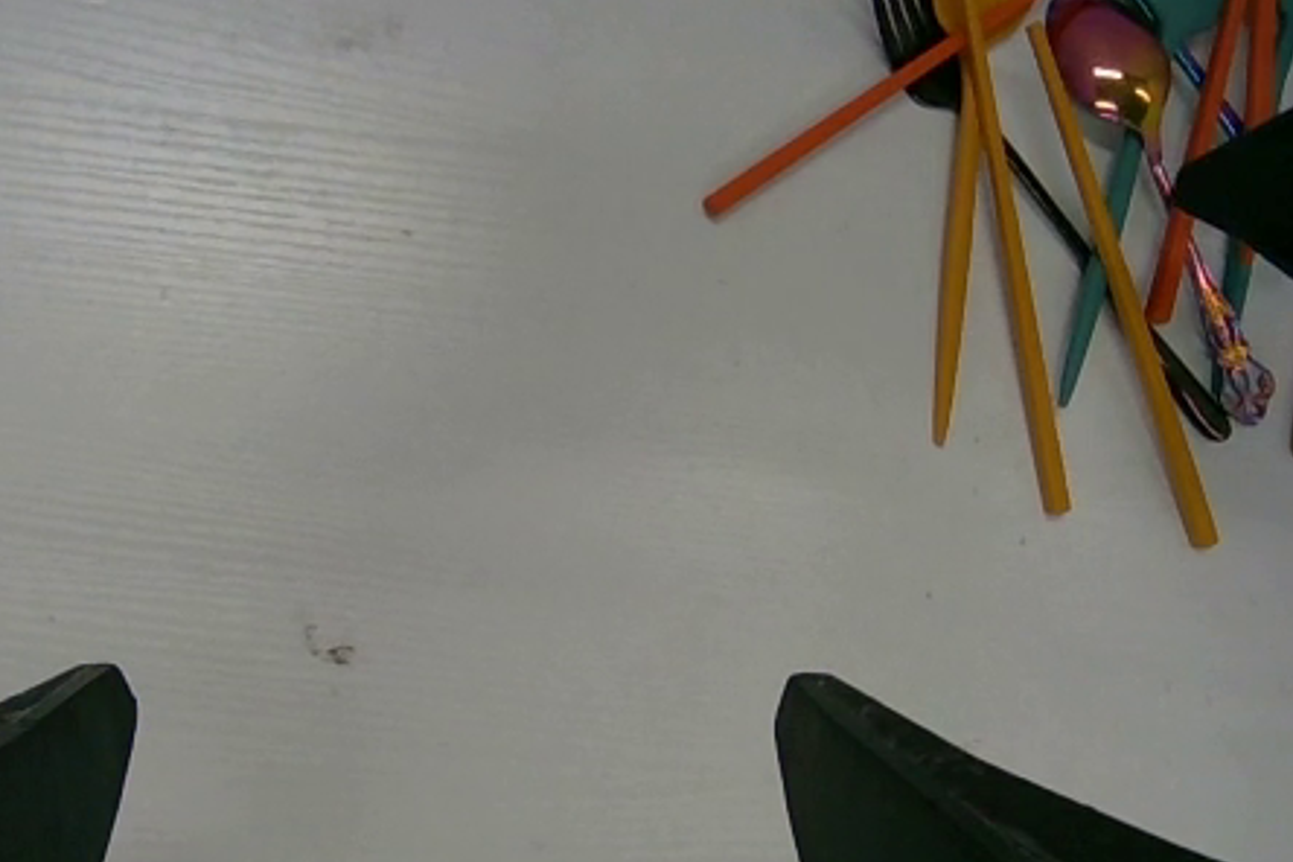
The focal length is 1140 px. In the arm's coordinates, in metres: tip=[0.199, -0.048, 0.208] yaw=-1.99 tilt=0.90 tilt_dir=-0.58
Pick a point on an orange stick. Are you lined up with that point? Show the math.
Orange stick: pixel (813, 138)
Going straight down, the gripper lands at: (352, 620)
Error right in the image ≈ 0.146 m
Error up in the image ≈ 0.152 m
Image right, in the arm's axes = (cos(yaw), sin(yaw)) = (cos(-1.99), sin(-1.99)) = (-0.407, -0.913)
Image up, in the arm's axes = (-sin(yaw), cos(yaw)) = (0.913, -0.407)
Move = error right × image right + error up × image up = 0.146 × (-0.407, -0.913) + 0.152 × (0.913, -0.407) = (0.079, -0.195) m
New position = tip + move = (0.199, -0.048) + (0.079, -0.195) = (0.278, -0.243) m
Length of the move = √(0.079² + (-0.195)²) = 0.210 m
Lined up (within 0.02 m)? 0.210 ≥ 0.02, so no
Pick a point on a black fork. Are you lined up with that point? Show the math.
Black fork: pixel (910, 27)
Going straight down, the gripper lands at: (352, 620)
Error right in the image ≈ 0.180 m
Error up in the image ≈ 0.192 m
Image right, in the arm's axes = (cos(yaw), sin(yaw)) = (cos(-1.99), sin(-1.99)) = (-0.407, -0.913)
Image up, in the arm's axes = (-sin(yaw), cos(yaw)) = (0.913, -0.407)
Move = error right × image right + error up × image up = 0.180 × (-0.407, -0.913) + 0.192 × (0.913, -0.407) = (0.102, -0.242) m
New position = tip + move = (0.199, -0.048) + (0.102, -0.242) = (0.301, -0.290) m
Length of the move = √(0.102² + (-0.242)²) = 0.263 m
Lined up (within 0.02 m)? 0.263 ≥ 0.02, so no
